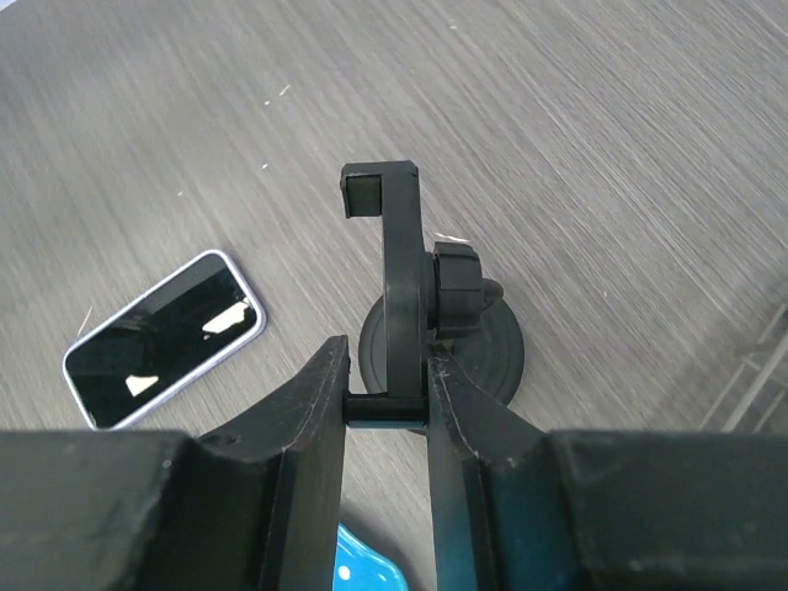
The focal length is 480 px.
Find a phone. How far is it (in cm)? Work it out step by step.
Position in the image: (201, 313)
Endpoints: (77, 401), (246, 282)
Size in the image = √((246 − 77)² + (401 − 282)²) = 207 px
Real size ≈ 15.2 cm
Depth = focal length × real size / size in the image = 480 × 15.2 / 207 = 35.2 cm
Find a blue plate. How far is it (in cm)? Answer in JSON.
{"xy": [362, 569], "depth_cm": 30.4}
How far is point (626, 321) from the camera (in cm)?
32.3
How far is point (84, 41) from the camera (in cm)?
42.4
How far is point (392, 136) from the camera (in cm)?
37.0
